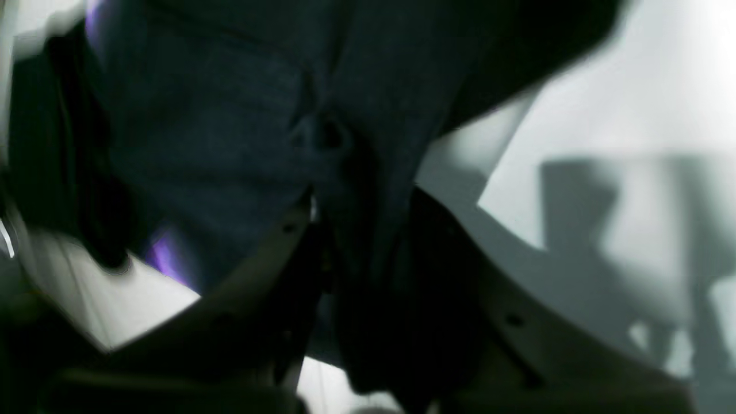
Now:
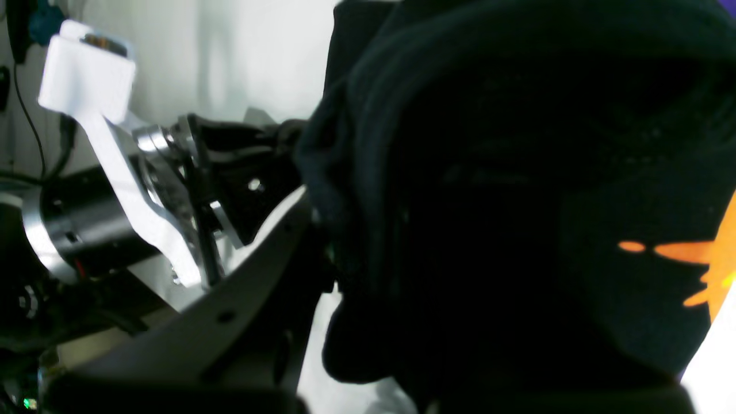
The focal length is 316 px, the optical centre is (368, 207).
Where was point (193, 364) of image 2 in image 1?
on the gripper
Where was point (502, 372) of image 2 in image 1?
on the gripper
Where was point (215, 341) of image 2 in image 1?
on the gripper
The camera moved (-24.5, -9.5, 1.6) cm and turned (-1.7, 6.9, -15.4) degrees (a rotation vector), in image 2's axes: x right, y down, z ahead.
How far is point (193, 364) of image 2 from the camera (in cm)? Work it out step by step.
Match in image 1: it moves with the camera, so can't triangulate
Depth by eye ≈ 4.6 cm
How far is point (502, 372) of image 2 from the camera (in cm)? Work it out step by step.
Match in image 1: it moves with the camera, so can't triangulate
Depth by eye ≈ 4.6 cm
